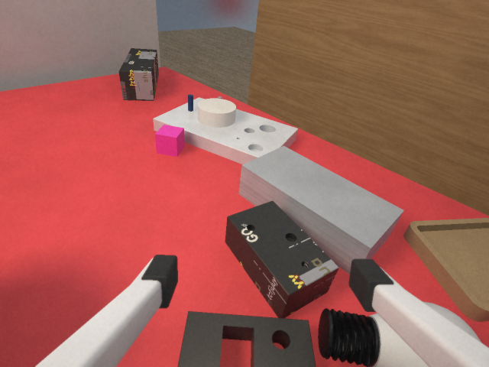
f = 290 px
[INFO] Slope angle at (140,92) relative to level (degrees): 90
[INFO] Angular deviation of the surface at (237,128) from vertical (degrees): 90
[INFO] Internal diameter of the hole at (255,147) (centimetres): 1.8
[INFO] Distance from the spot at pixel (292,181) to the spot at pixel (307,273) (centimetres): 9.3
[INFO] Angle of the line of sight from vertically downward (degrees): 53
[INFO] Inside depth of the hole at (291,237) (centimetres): 0.5
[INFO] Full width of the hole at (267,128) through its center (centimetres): 2.2
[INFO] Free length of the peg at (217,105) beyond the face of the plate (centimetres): 1.9
